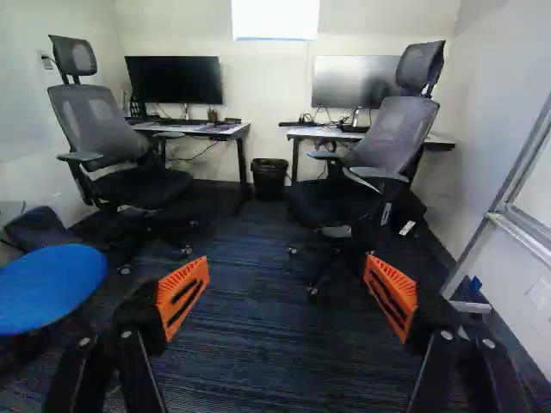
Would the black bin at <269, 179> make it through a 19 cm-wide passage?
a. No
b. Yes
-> a
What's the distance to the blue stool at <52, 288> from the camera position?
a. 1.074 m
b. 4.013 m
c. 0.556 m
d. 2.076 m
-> c
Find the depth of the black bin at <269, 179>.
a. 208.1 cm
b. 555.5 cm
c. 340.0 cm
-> a
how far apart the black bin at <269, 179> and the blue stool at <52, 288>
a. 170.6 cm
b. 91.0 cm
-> a
